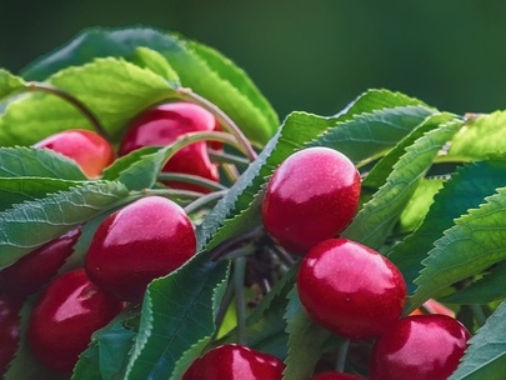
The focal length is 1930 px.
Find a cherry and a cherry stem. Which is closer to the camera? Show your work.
Cherry: pixel (140, 246), depth: about 40.9 cm
Cherry stem: pixel (71, 101), depth: about 50.8 cm
Depths: 40.9 < 50.8
Closer: cherry
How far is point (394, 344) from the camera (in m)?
0.399
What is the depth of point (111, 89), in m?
0.507
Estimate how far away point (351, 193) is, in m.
0.412
